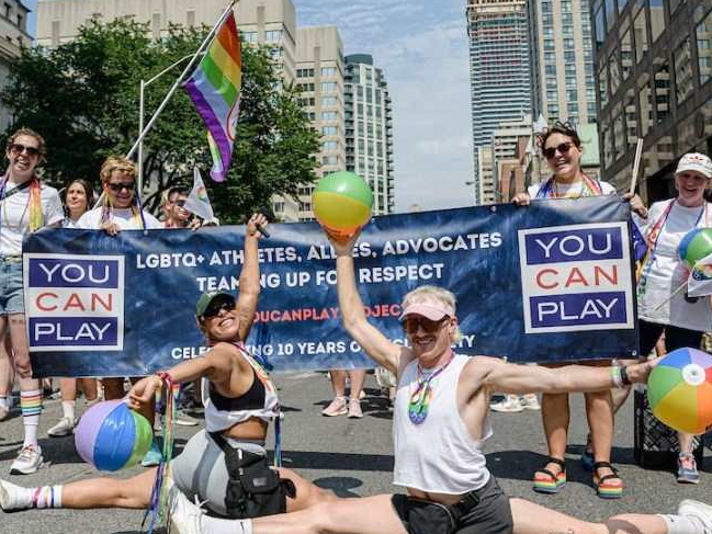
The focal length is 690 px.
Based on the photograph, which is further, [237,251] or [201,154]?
[201,154]

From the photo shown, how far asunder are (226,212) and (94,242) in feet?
75.0

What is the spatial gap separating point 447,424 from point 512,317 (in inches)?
74.3

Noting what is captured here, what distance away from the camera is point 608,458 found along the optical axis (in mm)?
4172

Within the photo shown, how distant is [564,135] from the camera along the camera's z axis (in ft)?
15.7

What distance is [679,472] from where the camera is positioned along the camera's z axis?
4413mm

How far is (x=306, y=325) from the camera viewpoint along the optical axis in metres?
5.05

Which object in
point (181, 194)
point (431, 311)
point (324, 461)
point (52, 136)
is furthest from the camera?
point (52, 136)

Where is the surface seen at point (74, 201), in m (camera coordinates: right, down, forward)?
(-2.55, -0.59, 6.24)

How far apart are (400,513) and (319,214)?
5.18 feet

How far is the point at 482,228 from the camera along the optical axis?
15.9 feet

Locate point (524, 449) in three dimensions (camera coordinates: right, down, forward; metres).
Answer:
(1.34, 1.45, 5.49)

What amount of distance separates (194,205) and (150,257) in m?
0.51

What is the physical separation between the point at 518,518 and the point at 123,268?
348 centimetres

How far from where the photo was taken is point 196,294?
5.14m

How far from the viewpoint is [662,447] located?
15.6 feet

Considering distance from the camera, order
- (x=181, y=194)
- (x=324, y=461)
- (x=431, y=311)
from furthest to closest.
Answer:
(x=181, y=194), (x=324, y=461), (x=431, y=311)

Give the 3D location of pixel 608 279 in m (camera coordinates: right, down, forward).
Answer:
(1.68, 0.08, 4.62)

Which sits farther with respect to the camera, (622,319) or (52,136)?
(52,136)

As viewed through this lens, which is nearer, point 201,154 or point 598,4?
point 201,154

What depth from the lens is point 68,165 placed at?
1041 inches

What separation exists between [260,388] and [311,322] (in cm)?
162

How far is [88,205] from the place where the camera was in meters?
6.43
